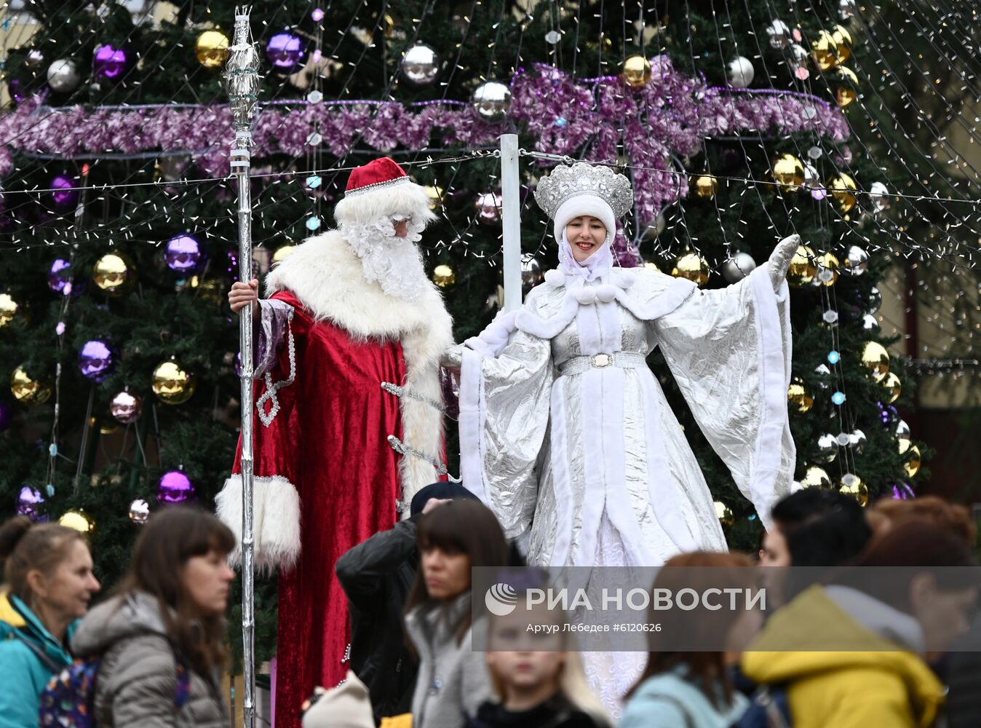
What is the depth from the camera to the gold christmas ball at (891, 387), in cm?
1673.4
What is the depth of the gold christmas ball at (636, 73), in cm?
1553.9
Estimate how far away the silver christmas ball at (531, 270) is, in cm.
1571.1
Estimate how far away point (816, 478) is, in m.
15.51
